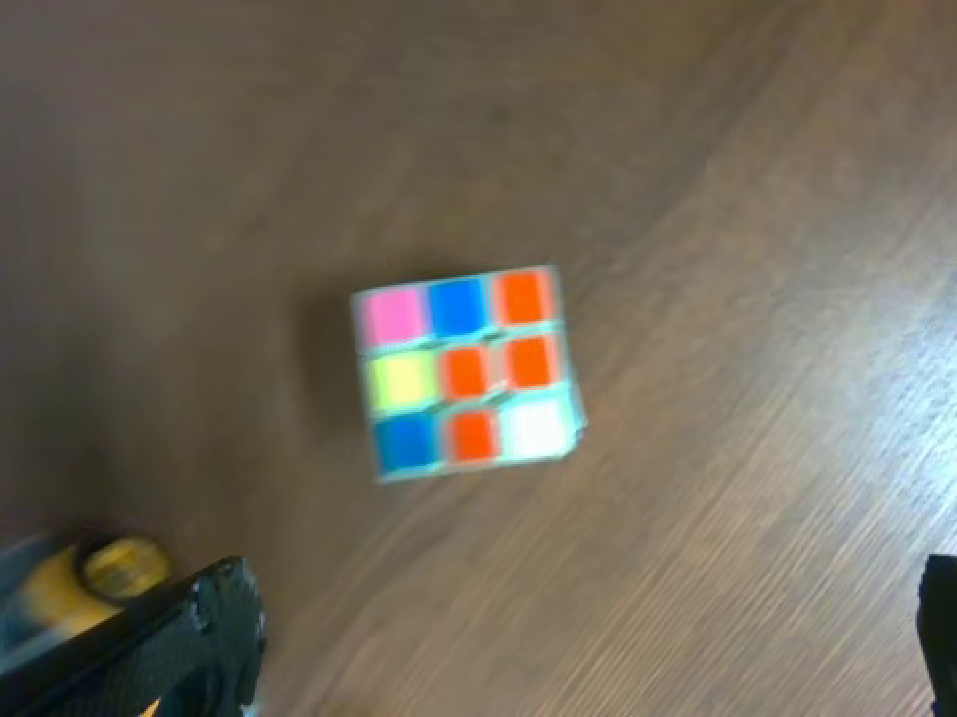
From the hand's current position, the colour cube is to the left.
